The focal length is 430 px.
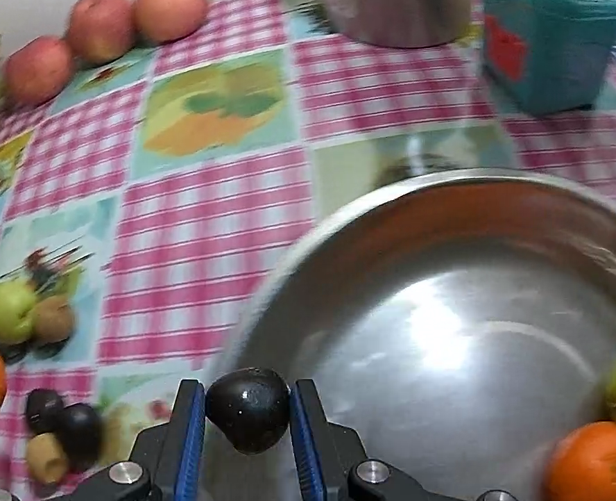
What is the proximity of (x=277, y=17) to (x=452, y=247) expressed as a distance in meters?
0.276

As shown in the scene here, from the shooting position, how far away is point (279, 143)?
0.256 m

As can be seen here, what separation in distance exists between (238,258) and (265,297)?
0.056 meters

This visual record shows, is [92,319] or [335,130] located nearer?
[92,319]

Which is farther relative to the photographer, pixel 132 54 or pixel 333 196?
pixel 132 54

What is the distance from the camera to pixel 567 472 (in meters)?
0.119

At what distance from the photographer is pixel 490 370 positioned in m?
0.168

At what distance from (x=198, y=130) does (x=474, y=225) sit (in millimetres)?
189

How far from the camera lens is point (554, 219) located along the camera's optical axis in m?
0.175

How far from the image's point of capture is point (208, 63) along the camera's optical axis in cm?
32.3

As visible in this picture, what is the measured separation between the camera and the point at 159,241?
23.5 centimetres

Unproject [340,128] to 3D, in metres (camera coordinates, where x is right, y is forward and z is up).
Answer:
(0.021, 0.254, 0.074)

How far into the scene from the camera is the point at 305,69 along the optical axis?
29.2cm

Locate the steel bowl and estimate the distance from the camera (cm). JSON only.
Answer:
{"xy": [452, 250], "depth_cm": 19.2}

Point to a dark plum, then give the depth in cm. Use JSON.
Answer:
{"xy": [247, 408], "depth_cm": 11.6}

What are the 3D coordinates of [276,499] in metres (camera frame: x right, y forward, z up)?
(-0.010, 0.149, -0.099)

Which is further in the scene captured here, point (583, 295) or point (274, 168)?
point (274, 168)

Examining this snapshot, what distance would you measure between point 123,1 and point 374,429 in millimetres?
425

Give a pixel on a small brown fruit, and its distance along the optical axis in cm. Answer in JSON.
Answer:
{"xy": [46, 457], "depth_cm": 15.9}

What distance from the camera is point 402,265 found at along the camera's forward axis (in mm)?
192

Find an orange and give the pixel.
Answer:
(591,474)
